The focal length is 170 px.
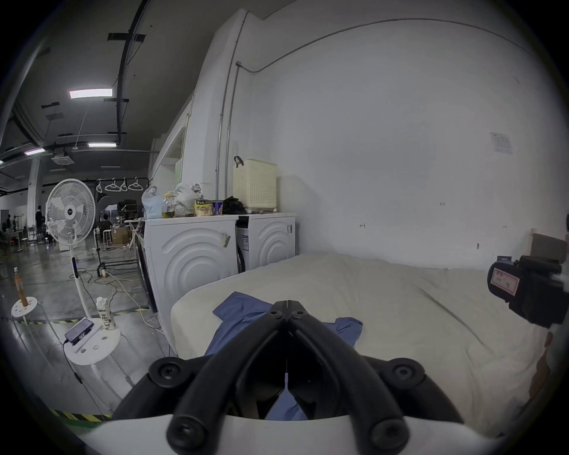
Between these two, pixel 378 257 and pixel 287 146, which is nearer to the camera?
pixel 378 257

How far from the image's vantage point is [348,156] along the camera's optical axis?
1.300 meters

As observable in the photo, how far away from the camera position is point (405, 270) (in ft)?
2.863

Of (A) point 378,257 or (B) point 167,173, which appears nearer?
(A) point 378,257

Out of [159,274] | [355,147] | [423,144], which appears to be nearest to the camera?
[159,274]

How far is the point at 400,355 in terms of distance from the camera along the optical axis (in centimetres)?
28.6

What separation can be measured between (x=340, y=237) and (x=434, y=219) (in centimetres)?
79.1

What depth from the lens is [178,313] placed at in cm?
54.8

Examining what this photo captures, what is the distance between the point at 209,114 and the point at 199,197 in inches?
51.12

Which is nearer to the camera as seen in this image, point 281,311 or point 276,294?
point 281,311

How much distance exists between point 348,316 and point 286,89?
2307mm

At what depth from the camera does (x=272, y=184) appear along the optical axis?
5.318ft

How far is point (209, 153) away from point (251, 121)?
0.848 meters

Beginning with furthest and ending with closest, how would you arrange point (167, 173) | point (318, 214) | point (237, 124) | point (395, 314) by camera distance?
1. point (167, 173)
2. point (237, 124)
3. point (318, 214)
4. point (395, 314)

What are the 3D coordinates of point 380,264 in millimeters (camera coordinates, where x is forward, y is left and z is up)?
(1027, -656, -253)

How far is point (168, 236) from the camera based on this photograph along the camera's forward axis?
2.316 ft

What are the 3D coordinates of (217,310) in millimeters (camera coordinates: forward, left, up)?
(538, 247, -303)

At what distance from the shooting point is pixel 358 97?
1139mm

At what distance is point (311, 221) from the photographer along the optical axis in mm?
1592

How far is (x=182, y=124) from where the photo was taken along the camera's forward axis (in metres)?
2.204

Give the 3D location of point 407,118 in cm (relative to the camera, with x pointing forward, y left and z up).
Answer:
(91.5, -96.9, 87.1)

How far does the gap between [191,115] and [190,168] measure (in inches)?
39.80

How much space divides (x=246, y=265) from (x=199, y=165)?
4.412 feet
